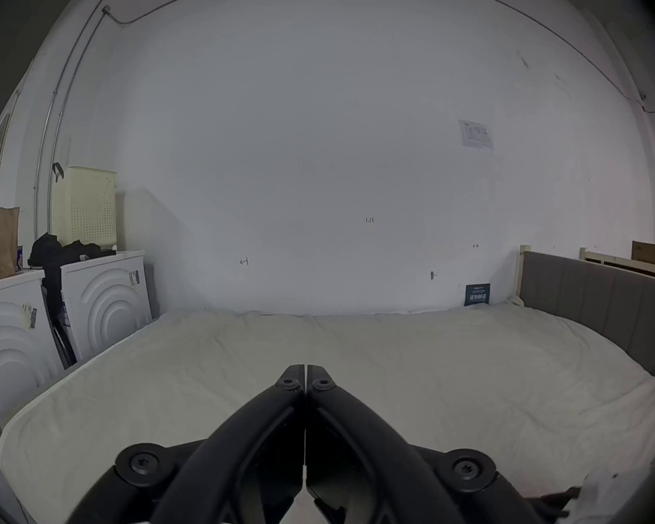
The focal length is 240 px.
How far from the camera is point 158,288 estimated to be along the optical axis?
1203 millimetres

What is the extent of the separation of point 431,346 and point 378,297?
1.495 ft

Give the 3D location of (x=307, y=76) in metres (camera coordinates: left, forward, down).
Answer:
(0.087, 1.030, -1.013)

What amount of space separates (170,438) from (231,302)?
91.4 cm

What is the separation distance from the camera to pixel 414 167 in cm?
110.3

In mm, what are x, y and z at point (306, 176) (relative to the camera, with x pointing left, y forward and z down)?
(99, 1114, -423)

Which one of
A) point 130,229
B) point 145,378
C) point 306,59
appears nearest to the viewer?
point 145,378

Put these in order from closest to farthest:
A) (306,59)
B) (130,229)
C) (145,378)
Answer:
(145,378)
(306,59)
(130,229)

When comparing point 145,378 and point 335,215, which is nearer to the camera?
point 145,378

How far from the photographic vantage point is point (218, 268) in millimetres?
1180

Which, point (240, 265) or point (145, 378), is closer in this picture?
point (145, 378)

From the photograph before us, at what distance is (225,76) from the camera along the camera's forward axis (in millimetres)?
1021

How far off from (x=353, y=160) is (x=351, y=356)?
0.892 meters

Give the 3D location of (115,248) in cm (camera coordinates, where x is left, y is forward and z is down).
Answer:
(125.6, 102.2, -8.0)

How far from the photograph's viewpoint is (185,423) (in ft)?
1.241

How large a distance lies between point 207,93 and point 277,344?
141.2cm

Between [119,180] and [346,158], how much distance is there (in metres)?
1.484

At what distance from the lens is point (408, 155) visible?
43.08 inches

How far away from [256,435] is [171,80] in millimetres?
1853

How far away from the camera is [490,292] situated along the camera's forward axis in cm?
118.3

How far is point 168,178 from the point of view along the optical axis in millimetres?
1112

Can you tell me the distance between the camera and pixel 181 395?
463mm

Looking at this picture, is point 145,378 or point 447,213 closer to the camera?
point 145,378
